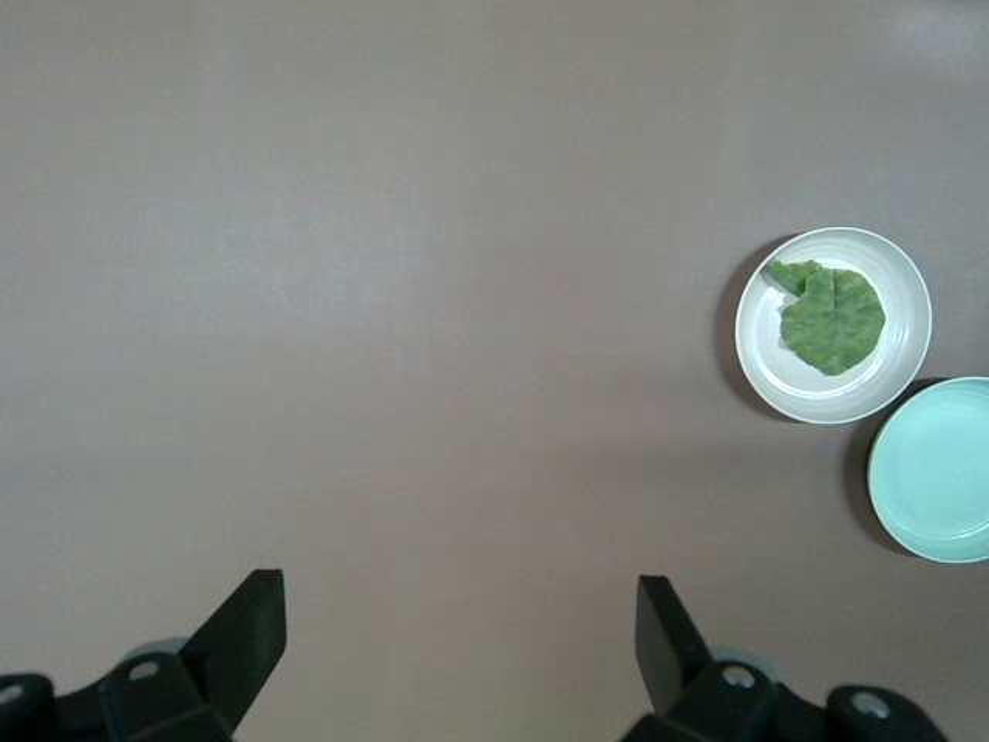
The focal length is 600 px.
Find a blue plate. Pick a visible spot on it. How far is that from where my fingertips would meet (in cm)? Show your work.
Where the fingertips would meet: pixel (461, 604), depth ≈ 16.4 cm
Blue plate: pixel (929, 459), depth ≈ 63.1 cm
Forward = object depth - fingertip depth = 63.1 - 16.4 = 46.7 cm
Right of the fingertips ≈ 46.8 cm
Down from the fingertips ≈ 2.5 cm
Distance = √(forward² + right² + down²) = √(46.7² + 46.8² + 2.5²) = 66.2 cm
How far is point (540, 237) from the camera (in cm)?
61.1
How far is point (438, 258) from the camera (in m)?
0.613
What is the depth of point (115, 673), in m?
0.106
